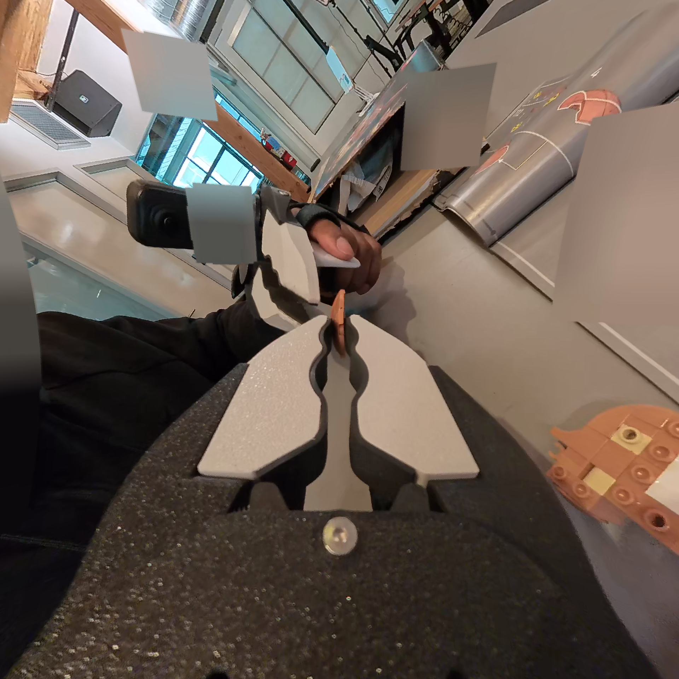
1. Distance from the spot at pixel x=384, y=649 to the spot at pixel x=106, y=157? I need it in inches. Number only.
179.0
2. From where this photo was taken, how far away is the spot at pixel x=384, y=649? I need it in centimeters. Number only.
3.8
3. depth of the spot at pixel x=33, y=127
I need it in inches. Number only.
103.3
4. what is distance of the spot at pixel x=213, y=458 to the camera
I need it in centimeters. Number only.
6.6
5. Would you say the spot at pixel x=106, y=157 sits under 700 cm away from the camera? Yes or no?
yes
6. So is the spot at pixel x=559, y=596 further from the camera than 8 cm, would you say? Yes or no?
no
